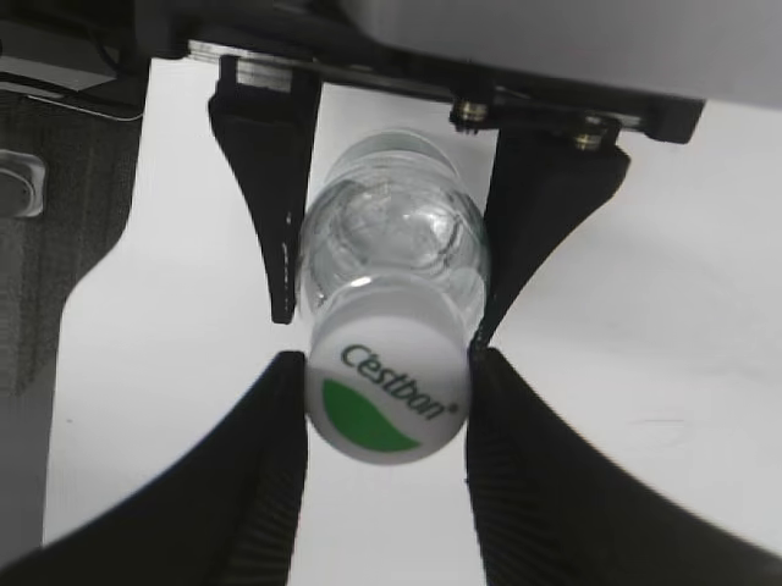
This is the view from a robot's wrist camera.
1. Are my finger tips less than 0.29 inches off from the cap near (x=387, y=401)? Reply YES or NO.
NO
